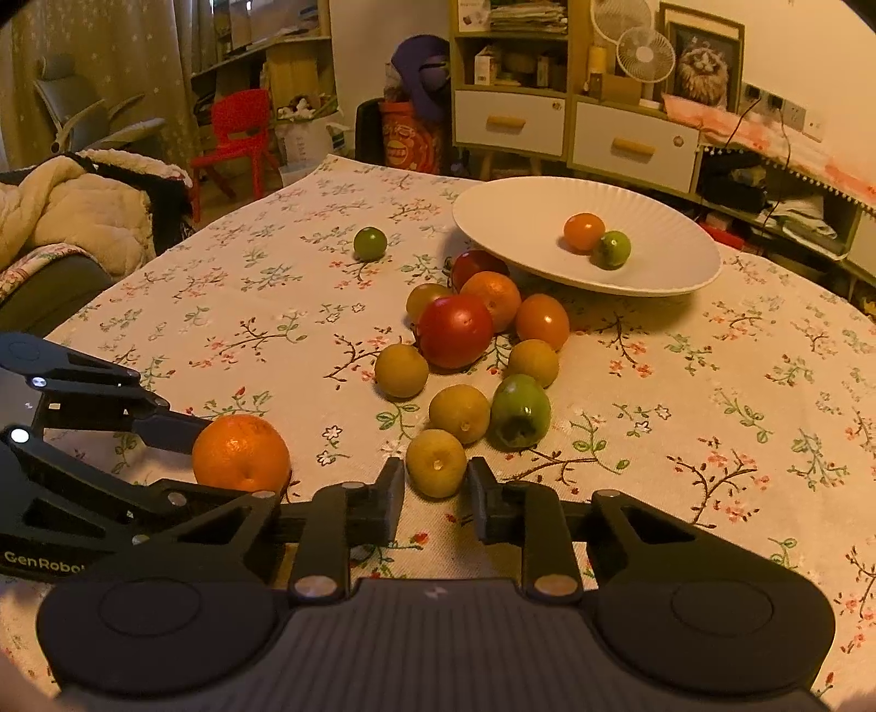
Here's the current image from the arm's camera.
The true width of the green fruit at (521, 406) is 26 millimetres.
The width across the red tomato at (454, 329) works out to 39 millimetres.
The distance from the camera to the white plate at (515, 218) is 322 millimetres.
